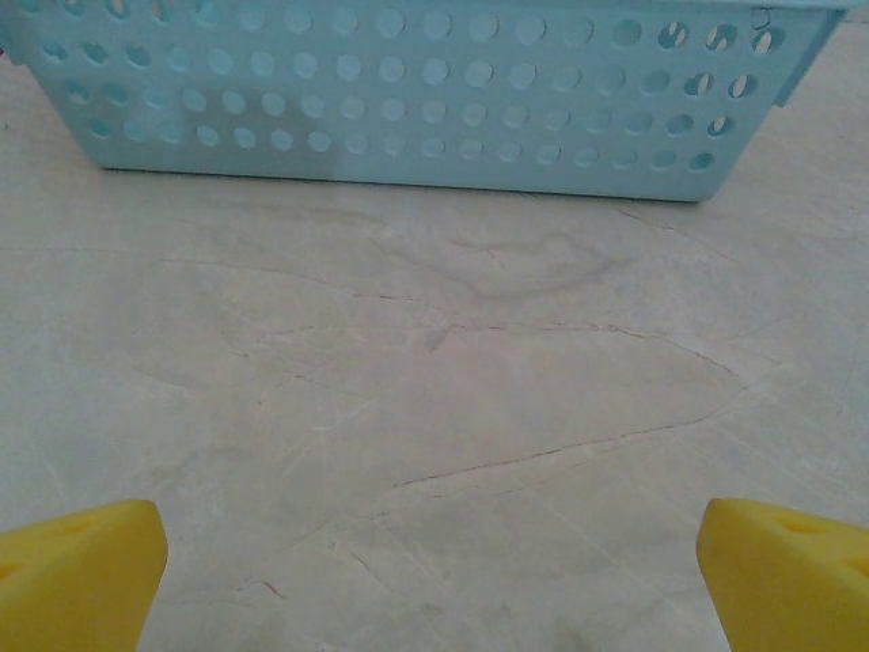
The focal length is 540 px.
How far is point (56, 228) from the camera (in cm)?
20.7
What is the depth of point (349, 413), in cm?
16.3
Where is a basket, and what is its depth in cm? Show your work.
Location: (617, 98)
Endpoints: (52, 100), (785, 100)
Apparent size = 785 − 52 = 733 px
True size ≈ 26.5 cm
Depth = focal length × true size / apparent size = 540 × 26.5 / 733 = 19.5 cm
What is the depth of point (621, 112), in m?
0.19
